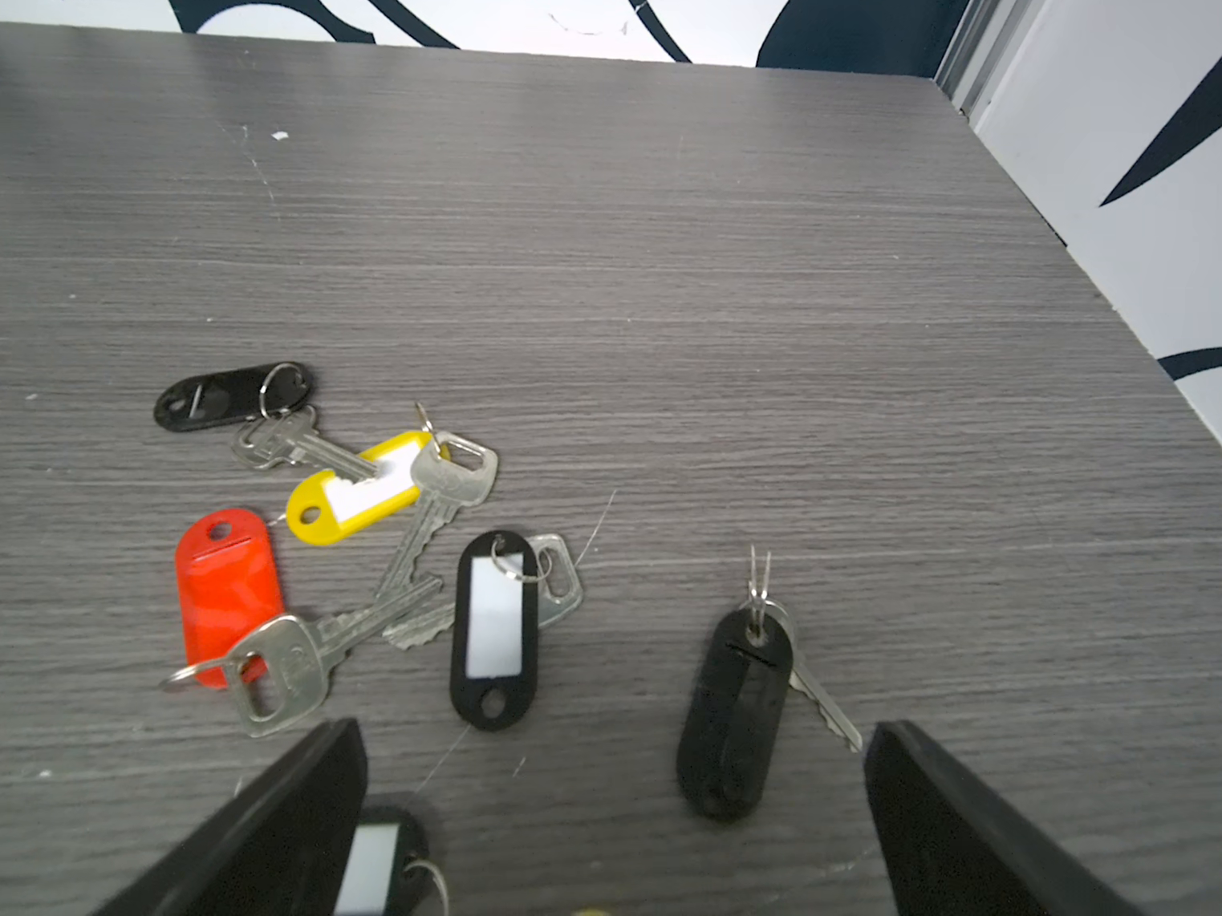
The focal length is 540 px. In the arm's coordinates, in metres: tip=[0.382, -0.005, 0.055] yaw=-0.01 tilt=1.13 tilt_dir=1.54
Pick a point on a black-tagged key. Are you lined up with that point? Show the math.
Black-tagged key: pixel (735, 703)
Where the gripper would land if lowered vertically: (627, 786)
Gap right in the picture ≈ 0.028 m
Gap up in the picture ≈ 0.016 m
Picture right, in the arm's axes = (cos(yaw), sin(yaw)) = (cos(-0.01), sin(-0.01)) = (1.000, -0.010)
Picture up, in the arm's axes = (-sin(yaw), cos(yaw)) = (0.010, 1.000)
Move = gap right × picture right + gap up × picture up = 0.028 × (1.000, -0.010) + 0.016 × (0.010, 1.000) = (0.028, 0.016) m
Target = tip + move = (0.382, -0.005) + (0.028, 0.016) = (0.410, 0.011) m
Length of the move = √(0.028² + 0.016²) = 0.032 m
Lined up (within 0.02 m)? 0.032 ≥ 0.02, so no
